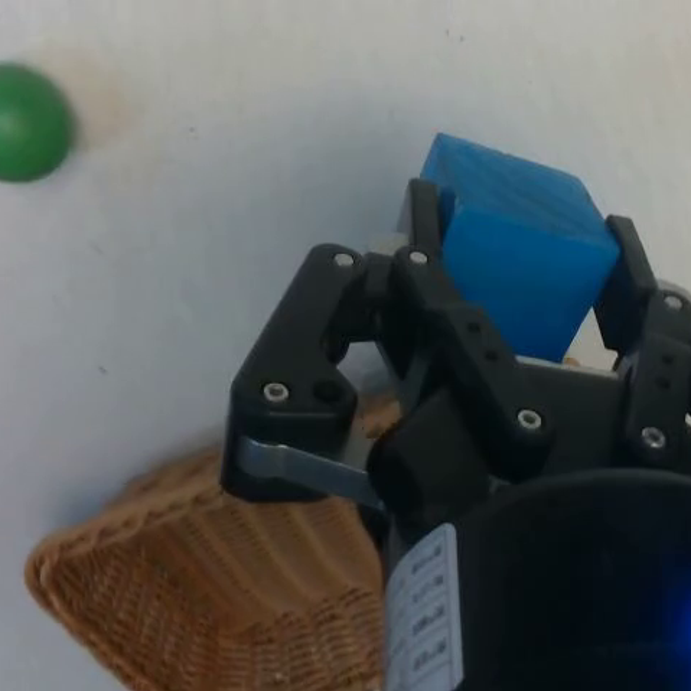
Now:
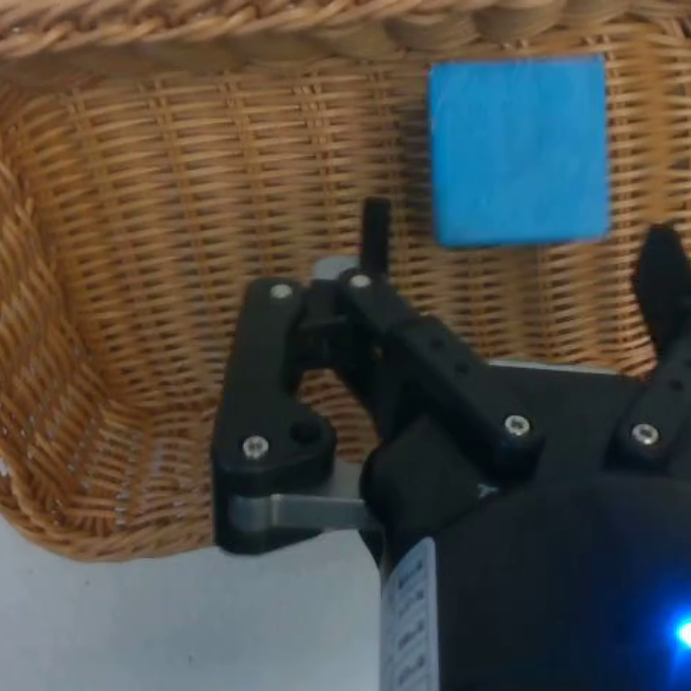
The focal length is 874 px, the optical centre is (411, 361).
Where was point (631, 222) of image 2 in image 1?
hidden
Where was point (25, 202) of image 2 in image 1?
[141, 553]
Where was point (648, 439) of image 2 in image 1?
moved
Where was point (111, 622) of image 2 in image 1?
out of view
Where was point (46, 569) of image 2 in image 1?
out of view
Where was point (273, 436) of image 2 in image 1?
moved
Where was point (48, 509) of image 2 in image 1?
out of view
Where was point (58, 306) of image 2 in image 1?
[176, 598]
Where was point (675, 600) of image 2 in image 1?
on the gripper
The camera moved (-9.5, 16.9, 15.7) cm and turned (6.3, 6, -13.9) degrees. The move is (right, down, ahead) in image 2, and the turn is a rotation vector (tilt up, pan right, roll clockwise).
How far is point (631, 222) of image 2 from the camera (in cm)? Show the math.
In image 1: hidden, so can't triangulate
Estimated depth: about 32.1 cm
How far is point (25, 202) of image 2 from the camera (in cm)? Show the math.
In image 1: (141, 553)
Lens distortion: small
Corrected for the turn = (141, 553) rotated by (-6.3, -6, 13.9) degrees = (-25, 578)
Parallax in y = 578 - 202 = 376 px
Pixels from centre = 578 - 361 = 217 px
Depth = (focal length * move down - pixels from centre * move ahead) / parallax = (874 * 16.9 - 217 * 15.7) / 376 = (14770.6 - 3406.9) / 376 = 11363.7 / 376 = 30.2 cm
